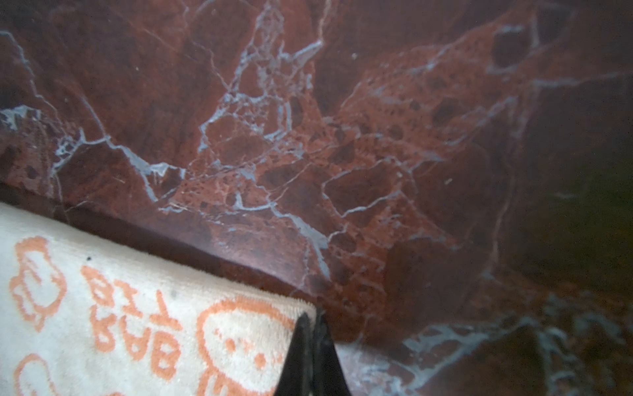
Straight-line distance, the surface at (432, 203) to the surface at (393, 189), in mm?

15 millimetres

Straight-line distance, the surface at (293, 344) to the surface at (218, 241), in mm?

53 millimetres

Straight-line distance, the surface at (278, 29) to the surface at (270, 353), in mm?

126 millimetres

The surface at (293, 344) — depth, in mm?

75 millimetres

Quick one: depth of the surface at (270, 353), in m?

0.099 metres

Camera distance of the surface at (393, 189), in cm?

8.5 centimetres

